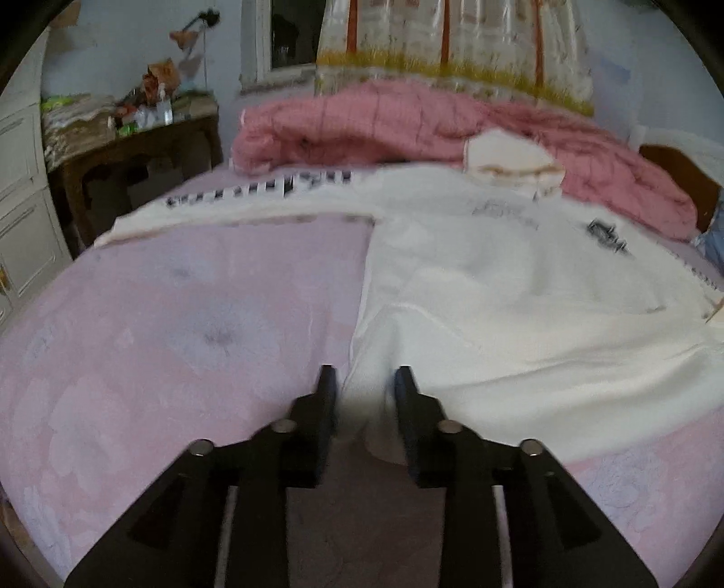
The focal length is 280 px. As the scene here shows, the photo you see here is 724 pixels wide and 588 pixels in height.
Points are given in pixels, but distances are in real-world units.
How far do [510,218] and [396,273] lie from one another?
24.6cm

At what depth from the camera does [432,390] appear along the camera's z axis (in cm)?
12.4

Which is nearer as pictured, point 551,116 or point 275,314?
point 275,314

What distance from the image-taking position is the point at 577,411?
0.326 feet

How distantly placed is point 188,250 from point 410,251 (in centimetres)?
23.1

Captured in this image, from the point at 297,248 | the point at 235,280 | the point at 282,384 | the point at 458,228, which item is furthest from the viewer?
the point at 458,228

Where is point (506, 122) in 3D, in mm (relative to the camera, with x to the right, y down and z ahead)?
(469, -576, 665)

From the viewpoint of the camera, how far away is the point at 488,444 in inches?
2.77

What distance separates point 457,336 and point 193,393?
0.146m

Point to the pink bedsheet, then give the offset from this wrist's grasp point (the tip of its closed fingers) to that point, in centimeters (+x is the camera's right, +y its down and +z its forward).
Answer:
[180, 344], offset (-11.6, -0.7, 2.1)

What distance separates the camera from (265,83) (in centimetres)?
98.6

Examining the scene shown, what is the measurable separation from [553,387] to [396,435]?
0.082 m

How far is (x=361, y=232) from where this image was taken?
28.1 centimetres

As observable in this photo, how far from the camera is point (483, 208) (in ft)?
1.192

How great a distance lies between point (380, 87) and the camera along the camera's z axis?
0.638 m

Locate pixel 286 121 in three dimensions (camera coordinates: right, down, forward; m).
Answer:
(-0.157, -0.382, 0.484)

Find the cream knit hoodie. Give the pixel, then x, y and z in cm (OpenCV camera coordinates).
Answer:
(521, 290), at (13.1, -0.9, 19.8)

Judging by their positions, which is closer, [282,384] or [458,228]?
[282,384]

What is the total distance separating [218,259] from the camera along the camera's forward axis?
0.782 feet
